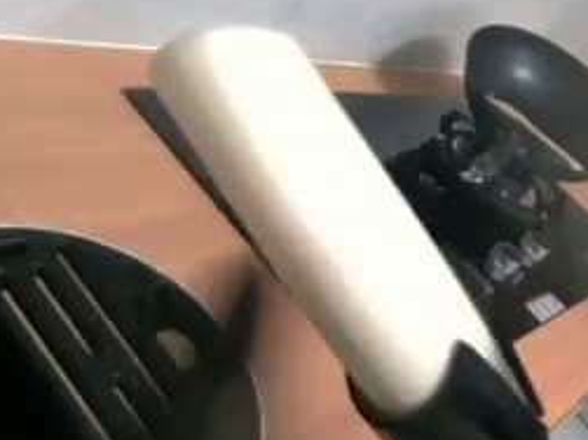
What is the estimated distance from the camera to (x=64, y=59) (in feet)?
2.412

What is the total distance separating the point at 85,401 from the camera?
26.0 centimetres

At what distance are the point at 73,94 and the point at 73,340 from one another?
0.464m

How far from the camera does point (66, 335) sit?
0.900 feet

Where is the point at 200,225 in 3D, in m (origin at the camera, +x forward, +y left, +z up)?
(0.655, 0.075, -0.007)

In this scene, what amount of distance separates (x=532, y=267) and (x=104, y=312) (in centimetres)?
63.4

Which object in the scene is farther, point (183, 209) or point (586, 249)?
point (586, 249)

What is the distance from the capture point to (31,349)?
0.264 meters

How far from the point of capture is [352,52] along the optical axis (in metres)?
0.986

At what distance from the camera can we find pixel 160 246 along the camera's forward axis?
0.607 metres

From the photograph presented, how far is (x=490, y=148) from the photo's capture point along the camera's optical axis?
84.8 cm

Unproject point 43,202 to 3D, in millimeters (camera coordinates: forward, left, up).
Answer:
(595, 181, 11)

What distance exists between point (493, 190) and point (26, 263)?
0.605 m

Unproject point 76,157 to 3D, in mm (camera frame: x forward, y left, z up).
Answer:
(646, 170, 47)

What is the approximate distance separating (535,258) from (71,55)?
0.517 meters

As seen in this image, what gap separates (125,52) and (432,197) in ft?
1.105

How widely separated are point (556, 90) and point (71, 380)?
92.1 centimetres

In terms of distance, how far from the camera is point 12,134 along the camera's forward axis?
0.637 metres

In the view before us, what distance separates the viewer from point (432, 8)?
1.019m
